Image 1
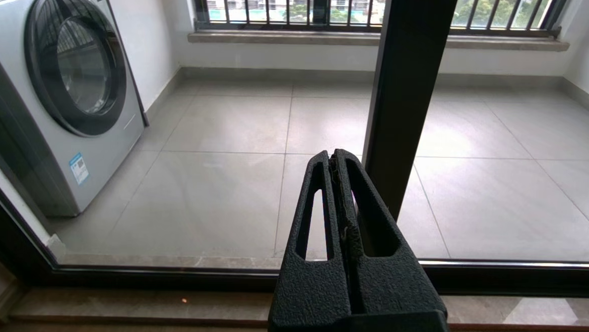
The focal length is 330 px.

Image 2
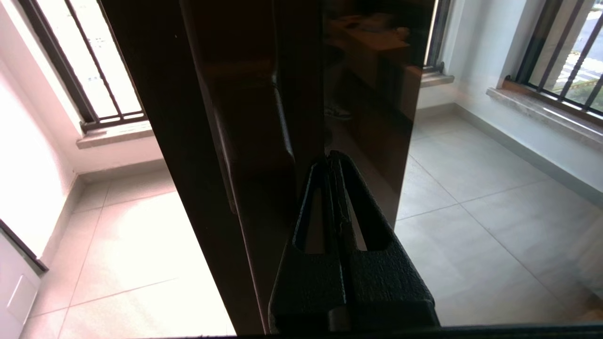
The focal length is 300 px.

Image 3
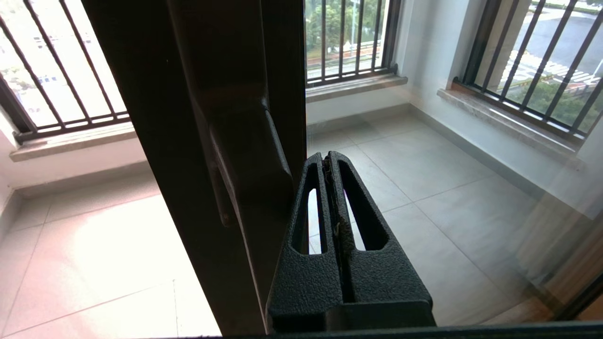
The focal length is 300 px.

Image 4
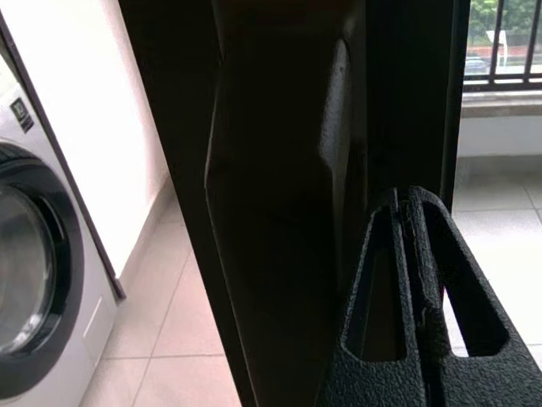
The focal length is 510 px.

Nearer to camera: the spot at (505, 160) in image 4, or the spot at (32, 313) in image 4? Of the spot at (32, 313) in image 4 and the spot at (505, 160) in image 4, the one nearer the lens is the spot at (32, 313) in image 4.
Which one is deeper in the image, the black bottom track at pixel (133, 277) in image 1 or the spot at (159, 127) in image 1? From the camera's viewpoint, the farther of the spot at (159, 127) in image 1 and the black bottom track at pixel (133, 277) in image 1 is the spot at (159, 127) in image 1.
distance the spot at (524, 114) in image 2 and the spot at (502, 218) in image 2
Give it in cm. The spot at (524, 114) in image 2 and the spot at (502, 218) in image 2 sit about 61.9 cm from each other.
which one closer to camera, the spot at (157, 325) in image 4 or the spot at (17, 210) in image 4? Weighing the spot at (157, 325) in image 4 against the spot at (17, 210) in image 4 for camera distance, the nearer is the spot at (17, 210) in image 4.
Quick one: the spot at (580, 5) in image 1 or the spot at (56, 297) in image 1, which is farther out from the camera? Between the spot at (580, 5) in image 1 and the spot at (56, 297) in image 1, the one that lies farther from the camera is the spot at (580, 5) in image 1.
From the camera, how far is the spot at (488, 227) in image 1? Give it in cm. The camera sees the spot at (488, 227) in image 1 at a depth of 117.0 cm.
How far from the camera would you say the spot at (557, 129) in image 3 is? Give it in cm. The camera sees the spot at (557, 129) in image 3 at a depth of 136.7 cm.
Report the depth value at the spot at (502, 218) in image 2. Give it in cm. Looking through the camera, the spot at (502, 218) in image 2 is about 137.2 cm away.
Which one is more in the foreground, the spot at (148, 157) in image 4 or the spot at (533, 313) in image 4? Weighing the spot at (148, 157) in image 4 against the spot at (533, 313) in image 4 for camera distance, the nearer is the spot at (533, 313) in image 4.
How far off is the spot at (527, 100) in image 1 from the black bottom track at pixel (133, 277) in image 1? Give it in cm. The real-world distance between the black bottom track at pixel (133, 277) in image 1 and the spot at (527, 100) in image 1 is approximately 212.4 cm.
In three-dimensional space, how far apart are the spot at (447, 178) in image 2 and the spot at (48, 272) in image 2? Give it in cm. The real-world distance between the spot at (447, 178) in image 2 and the spot at (48, 272) in image 2 is approximately 187.1 cm.
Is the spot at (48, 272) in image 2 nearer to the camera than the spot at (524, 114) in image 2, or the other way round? Weighing the spot at (524, 114) in image 2 against the spot at (48, 272) in image 2 for camera distance, the nearer is the spot at (48, 272) in image 2.
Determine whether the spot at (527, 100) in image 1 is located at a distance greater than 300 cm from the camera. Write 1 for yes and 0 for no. 0
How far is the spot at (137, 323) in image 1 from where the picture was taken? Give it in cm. The z-distance from the camera to the spot at (137, 323) in image 1 is 90.0 cm.
